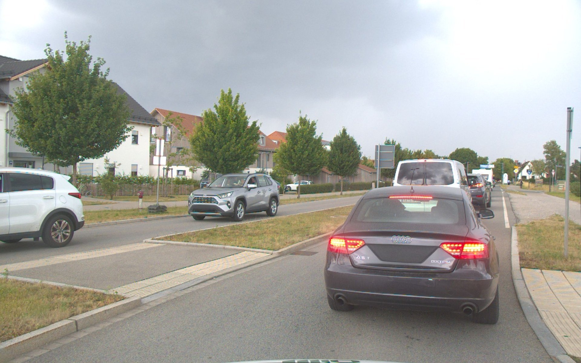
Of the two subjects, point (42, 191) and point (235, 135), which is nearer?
point (42, 191)

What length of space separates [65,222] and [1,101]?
26.3 meters

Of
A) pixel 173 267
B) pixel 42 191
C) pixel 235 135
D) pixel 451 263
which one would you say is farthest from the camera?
pixel 235 135

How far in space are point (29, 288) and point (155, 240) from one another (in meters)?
4.79

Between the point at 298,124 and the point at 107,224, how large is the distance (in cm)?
2805

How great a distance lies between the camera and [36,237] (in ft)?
32.9

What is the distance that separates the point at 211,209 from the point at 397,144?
200 feet

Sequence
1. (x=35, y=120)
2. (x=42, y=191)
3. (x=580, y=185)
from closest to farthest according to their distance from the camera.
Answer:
1. (x=42, y=191)
2. (x=35, y=120)
3. (x=580, y=185)

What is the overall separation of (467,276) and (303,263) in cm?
488

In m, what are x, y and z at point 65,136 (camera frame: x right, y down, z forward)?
(-8.83, -1.52, 18.74)

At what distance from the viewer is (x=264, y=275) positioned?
783 centimetres

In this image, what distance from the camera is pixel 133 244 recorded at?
1079 centimetres

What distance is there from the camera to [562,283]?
6.93 metres

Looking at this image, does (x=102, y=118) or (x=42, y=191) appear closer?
(x=42, y=191)

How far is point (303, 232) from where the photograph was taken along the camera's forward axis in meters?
12.7

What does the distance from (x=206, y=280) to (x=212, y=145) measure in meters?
23.3

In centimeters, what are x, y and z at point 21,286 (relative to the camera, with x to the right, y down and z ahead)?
(-361, 136, 645)

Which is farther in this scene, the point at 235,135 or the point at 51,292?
the point at 235,135

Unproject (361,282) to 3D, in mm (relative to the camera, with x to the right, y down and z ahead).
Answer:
(622, 934, 4617)

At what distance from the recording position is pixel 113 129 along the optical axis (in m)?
20.0

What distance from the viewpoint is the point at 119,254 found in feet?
30.9

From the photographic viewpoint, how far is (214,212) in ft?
54.7

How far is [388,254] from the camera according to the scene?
4624mm
